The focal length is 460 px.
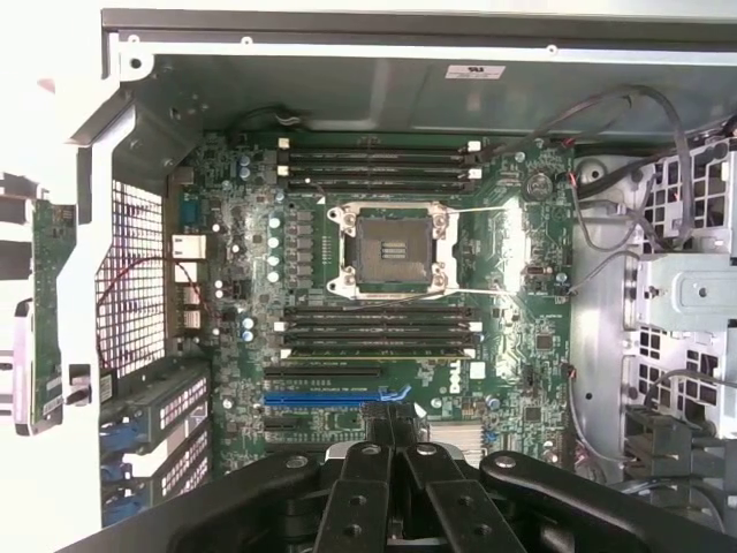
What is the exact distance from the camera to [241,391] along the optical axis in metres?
0.355

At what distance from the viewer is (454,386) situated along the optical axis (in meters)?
0.359

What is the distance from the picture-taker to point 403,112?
12.17 inches

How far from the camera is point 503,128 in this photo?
0.339 m

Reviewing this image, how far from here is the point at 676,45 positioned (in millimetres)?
208

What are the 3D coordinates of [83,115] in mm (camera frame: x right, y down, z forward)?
(-128, -75, 202)

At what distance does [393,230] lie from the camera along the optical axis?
35.1 cm

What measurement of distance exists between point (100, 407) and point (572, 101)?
0.309m

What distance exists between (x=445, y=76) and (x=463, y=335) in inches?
7.46

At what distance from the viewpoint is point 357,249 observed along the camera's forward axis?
0.351m

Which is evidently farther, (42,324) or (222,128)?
(222,128)

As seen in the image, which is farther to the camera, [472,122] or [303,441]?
[303,441]

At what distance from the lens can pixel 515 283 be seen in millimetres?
309

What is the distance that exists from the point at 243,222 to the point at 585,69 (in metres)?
0.247

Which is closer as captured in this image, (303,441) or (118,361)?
(118,361)

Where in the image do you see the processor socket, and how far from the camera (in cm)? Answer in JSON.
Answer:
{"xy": [390, 250], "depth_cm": 35.2}

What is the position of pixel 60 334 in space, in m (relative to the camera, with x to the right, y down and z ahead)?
(-0.138, 0.024, 0.202)

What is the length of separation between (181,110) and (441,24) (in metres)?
0.158
